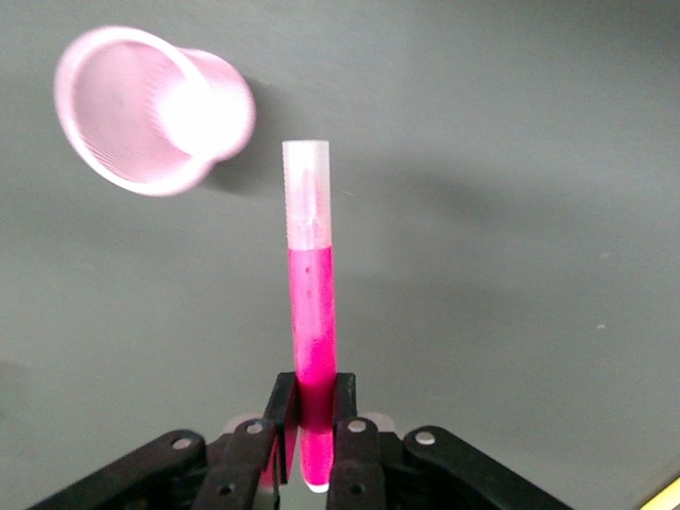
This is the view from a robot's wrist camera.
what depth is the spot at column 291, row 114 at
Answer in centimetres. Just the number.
32.2
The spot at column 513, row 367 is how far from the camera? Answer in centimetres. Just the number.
40.2
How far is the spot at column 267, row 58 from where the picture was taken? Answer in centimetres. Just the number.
30.7
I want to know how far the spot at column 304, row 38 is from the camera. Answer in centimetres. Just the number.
30.1
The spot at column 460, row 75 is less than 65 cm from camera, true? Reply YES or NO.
YES
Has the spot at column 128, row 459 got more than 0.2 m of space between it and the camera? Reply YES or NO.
NO
